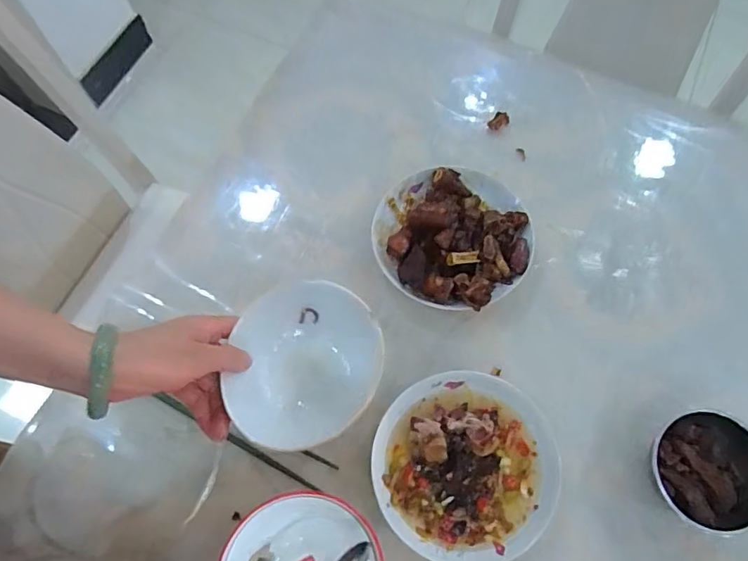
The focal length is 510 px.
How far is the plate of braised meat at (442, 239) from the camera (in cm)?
54.3
